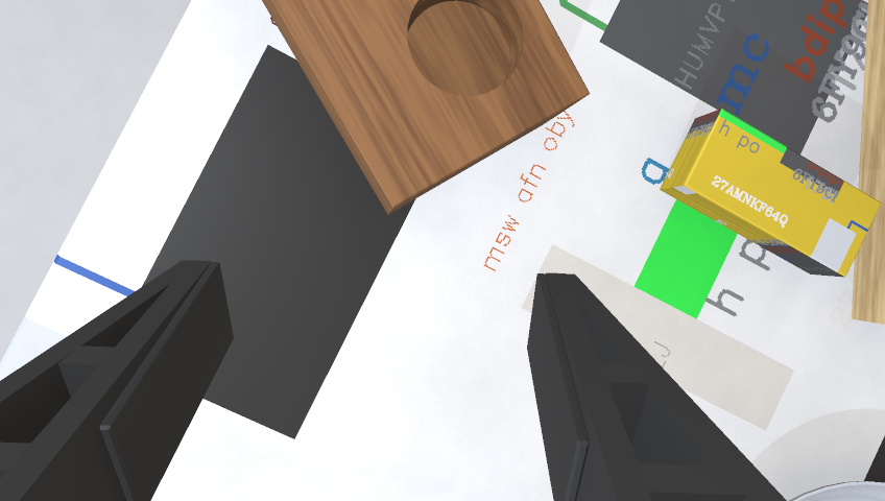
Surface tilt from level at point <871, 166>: 90 deg
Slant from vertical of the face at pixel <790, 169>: 90 deg
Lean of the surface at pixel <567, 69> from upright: 90 deg
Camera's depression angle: 83 deg
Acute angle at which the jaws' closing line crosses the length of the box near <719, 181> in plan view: 25 deg
